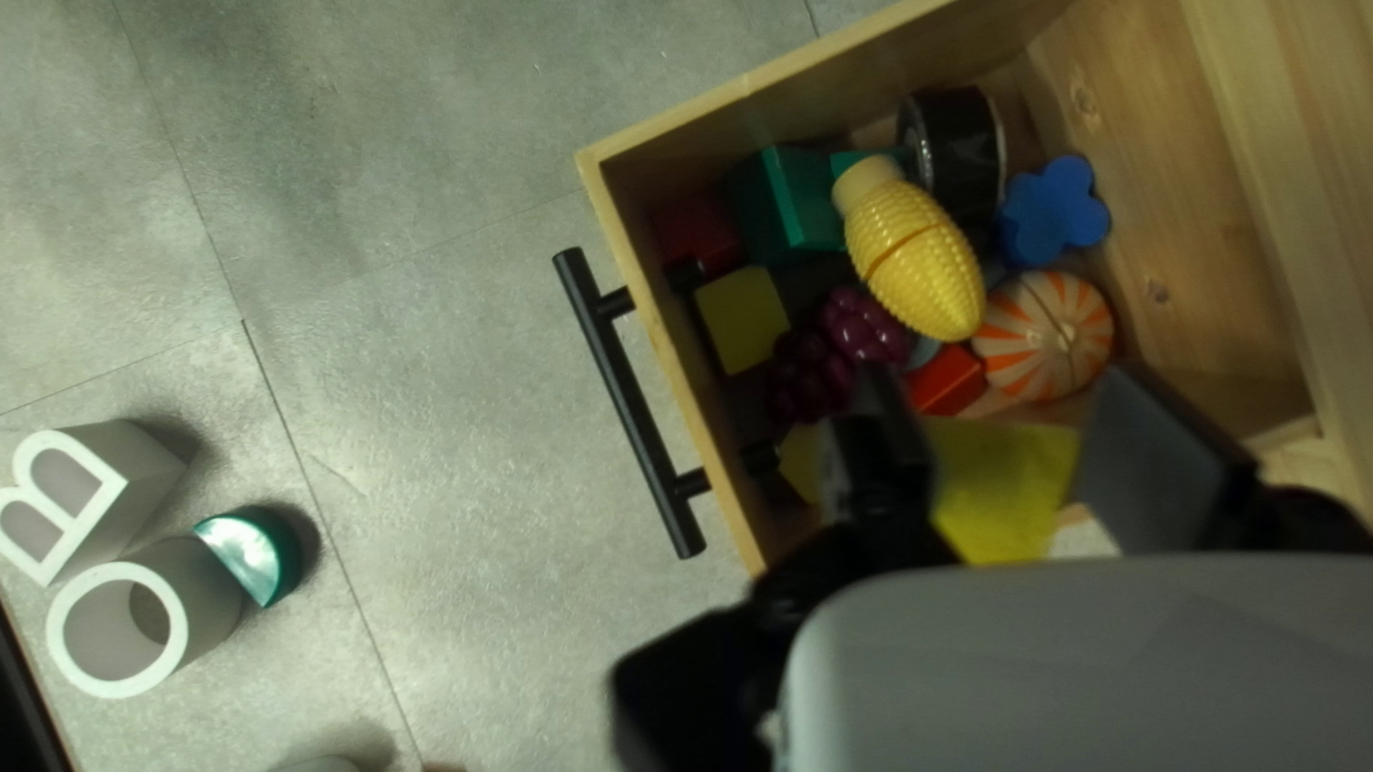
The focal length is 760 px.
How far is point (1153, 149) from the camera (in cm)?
26.1
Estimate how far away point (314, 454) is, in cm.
37.8
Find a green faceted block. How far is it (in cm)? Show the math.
Position in the image: (250, 537)
Endpoints: (228, 512), (294, 588)
Apparent span = √((294 − 228)² + (588 − 512)²) = 101 px
True span ≈ 4.8 cm
Distance from the camera = focal length × true span / apparent span = 760 × 4.8 / 101 = 36.1 cm
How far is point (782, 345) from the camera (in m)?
0.320
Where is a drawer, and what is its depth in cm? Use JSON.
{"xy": [1094, 68], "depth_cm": 27.6}
